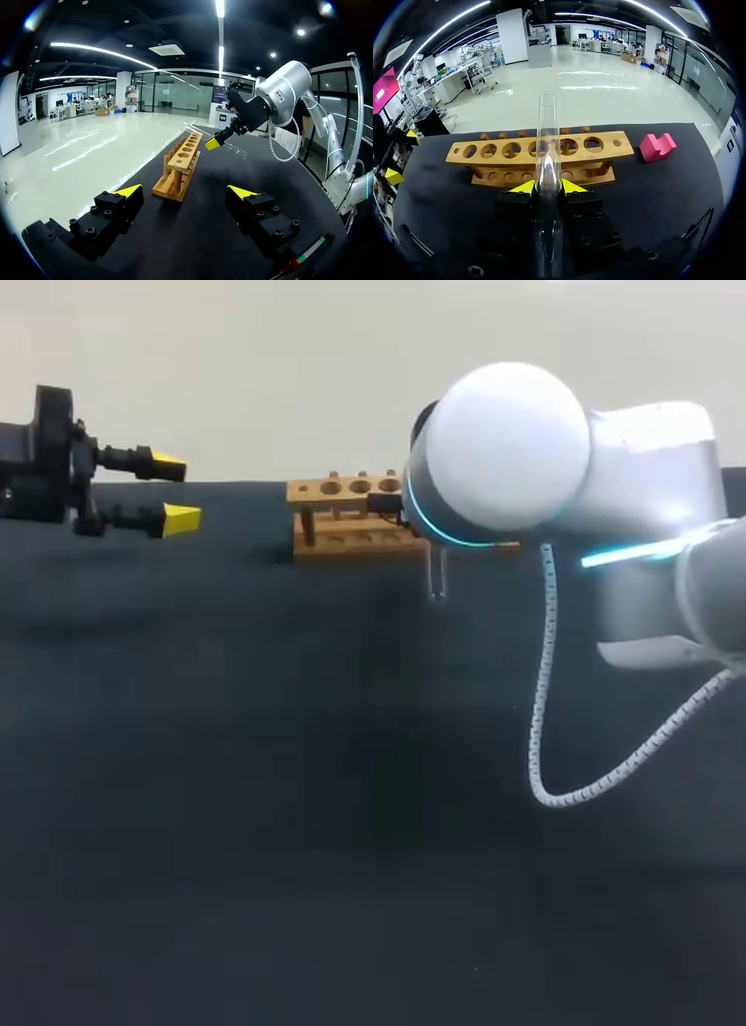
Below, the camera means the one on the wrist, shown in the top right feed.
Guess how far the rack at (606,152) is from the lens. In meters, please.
About 0.118m.
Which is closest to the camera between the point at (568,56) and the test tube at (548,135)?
The test tube at (548,135).
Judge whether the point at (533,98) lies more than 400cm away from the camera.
No.
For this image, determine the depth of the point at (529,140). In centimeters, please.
About 13.4cm.
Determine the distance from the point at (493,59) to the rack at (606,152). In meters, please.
About 5.329m.
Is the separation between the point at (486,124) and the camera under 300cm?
Yes.
